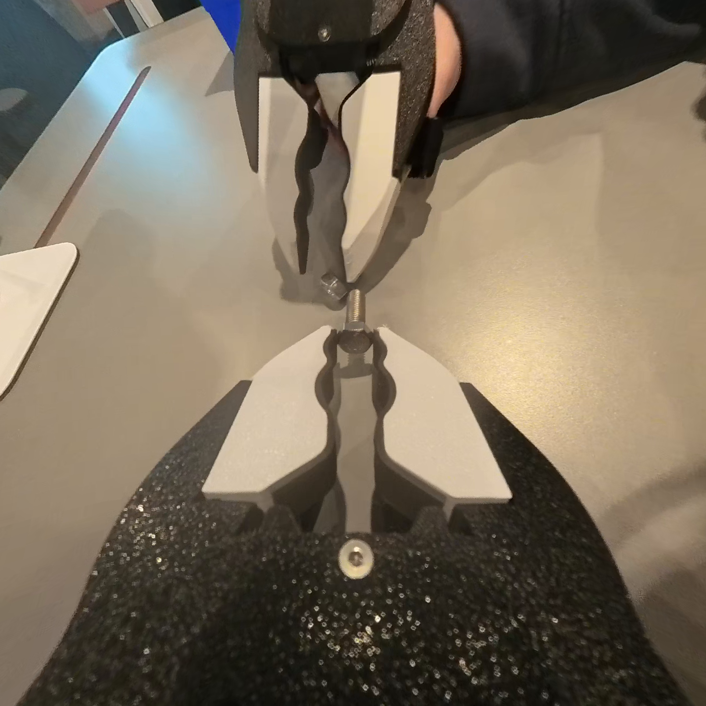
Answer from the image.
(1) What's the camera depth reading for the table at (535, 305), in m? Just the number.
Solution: 0.150
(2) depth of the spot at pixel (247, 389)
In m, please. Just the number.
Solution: 0.091
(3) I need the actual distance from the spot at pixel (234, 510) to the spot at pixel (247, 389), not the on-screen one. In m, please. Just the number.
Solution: 0.038
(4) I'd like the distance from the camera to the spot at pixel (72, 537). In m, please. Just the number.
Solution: 0.167
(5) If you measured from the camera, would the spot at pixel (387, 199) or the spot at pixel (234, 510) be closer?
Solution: spot at pixel (234, 510)
